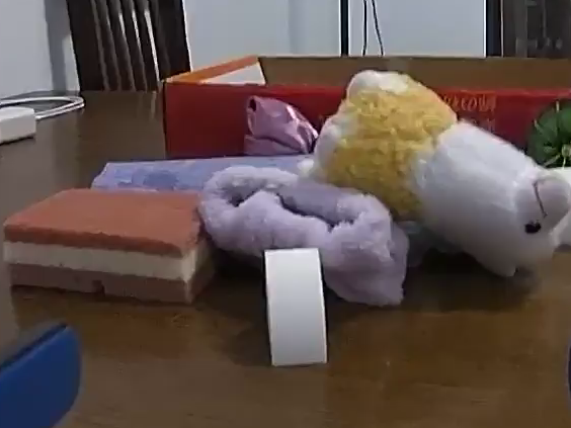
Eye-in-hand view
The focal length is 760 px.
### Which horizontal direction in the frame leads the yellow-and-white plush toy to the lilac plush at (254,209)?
left

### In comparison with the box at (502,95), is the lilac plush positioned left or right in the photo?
left

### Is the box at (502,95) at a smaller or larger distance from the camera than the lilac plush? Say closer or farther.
farther

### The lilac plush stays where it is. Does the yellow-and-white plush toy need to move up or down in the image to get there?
down

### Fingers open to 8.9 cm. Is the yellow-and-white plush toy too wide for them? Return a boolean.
false

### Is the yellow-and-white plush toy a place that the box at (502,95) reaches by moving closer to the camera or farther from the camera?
closer

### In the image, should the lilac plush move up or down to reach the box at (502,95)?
up

